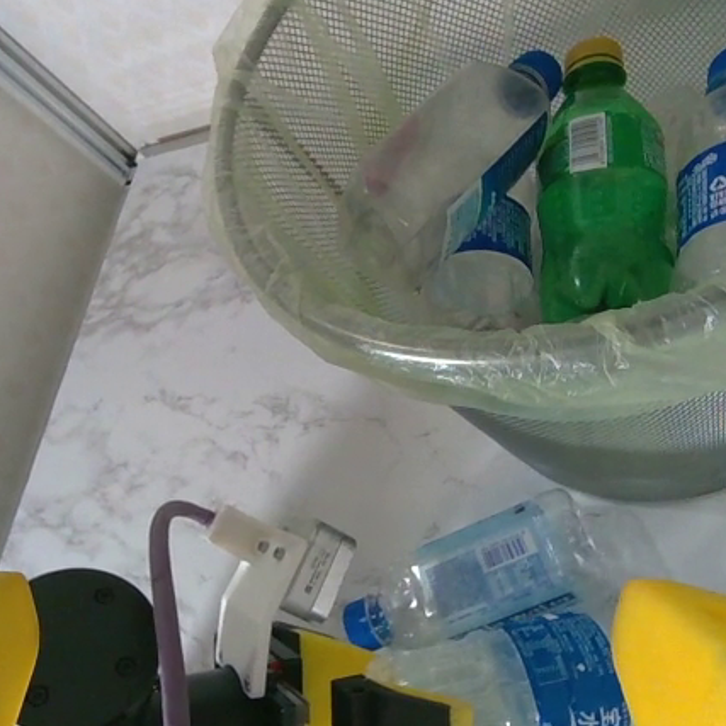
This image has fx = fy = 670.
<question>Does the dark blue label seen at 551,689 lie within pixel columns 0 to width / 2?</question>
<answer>No.</answer>
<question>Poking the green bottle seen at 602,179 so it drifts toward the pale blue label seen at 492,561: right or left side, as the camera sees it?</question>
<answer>Right.</answer>
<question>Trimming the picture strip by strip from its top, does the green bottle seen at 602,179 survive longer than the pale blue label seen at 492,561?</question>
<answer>No.</answer>
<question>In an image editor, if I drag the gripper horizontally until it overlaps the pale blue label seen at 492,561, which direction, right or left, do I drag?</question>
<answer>Right.</answer>
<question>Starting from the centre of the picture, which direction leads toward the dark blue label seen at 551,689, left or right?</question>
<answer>Right.</answer>
